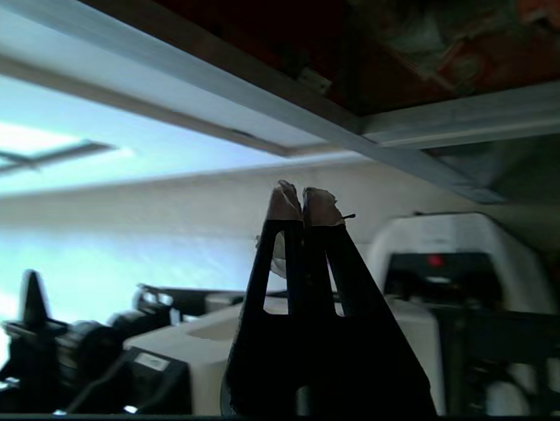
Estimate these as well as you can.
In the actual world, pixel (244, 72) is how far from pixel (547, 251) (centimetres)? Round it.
approx 115 centimetres

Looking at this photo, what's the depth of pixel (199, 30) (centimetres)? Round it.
Estimated at 24 centimetres.

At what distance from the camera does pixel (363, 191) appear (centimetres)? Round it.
Depth: 149 centimetres.

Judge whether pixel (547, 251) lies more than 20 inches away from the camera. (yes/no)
yes

